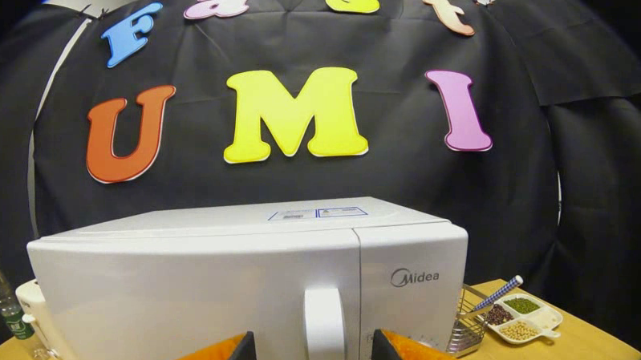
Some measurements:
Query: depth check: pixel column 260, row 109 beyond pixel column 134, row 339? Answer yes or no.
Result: yes
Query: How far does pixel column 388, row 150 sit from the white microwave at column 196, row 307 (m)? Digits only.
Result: 0.570
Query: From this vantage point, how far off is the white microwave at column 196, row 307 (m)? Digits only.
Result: 0.127
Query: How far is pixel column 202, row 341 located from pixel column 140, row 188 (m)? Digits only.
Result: 0.553
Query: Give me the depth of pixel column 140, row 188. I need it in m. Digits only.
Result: 0.525
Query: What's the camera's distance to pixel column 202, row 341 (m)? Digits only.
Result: 0.125
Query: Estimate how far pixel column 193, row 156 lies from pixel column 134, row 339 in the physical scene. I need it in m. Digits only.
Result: 0.511
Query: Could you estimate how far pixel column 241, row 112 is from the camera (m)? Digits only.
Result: 0.595
